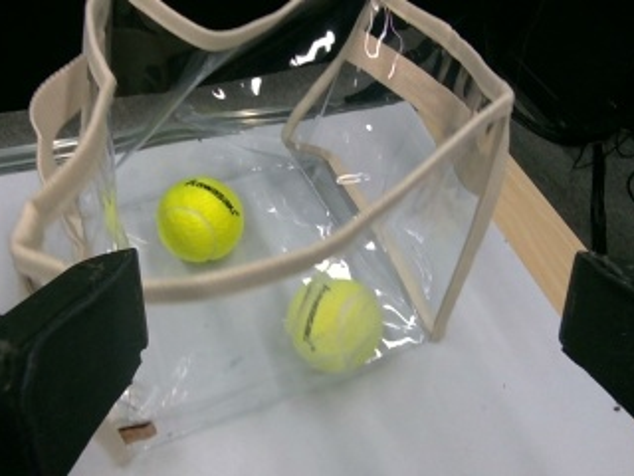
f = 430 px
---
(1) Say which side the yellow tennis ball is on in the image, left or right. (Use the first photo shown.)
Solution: left
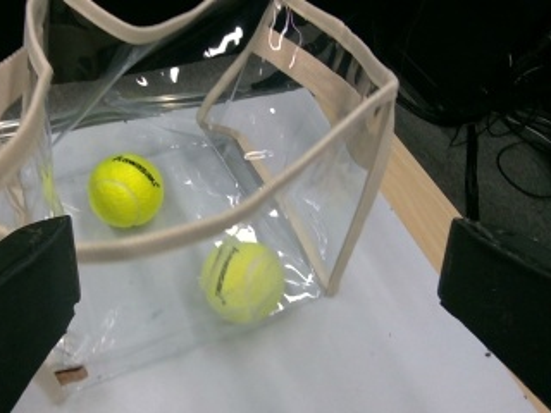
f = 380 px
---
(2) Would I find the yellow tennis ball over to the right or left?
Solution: left
